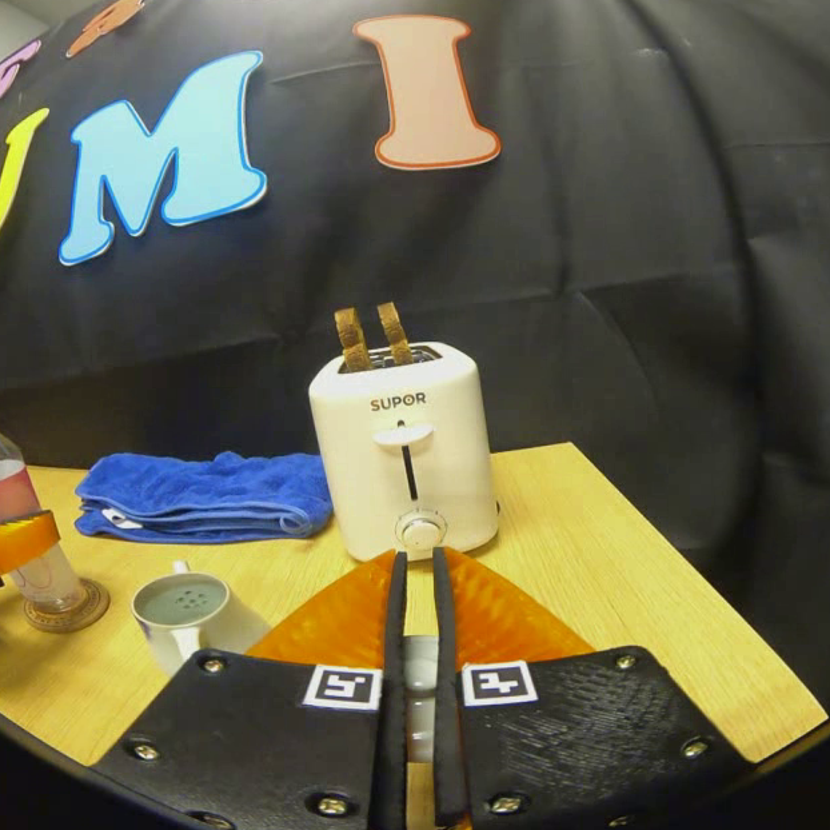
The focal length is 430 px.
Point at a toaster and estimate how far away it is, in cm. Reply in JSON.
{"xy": [396, 394], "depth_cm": 27.4}
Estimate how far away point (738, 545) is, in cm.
38.7
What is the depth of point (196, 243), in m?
0.470
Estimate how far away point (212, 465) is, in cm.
47.2
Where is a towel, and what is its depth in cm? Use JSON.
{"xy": [236, 498], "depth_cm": 37.5}
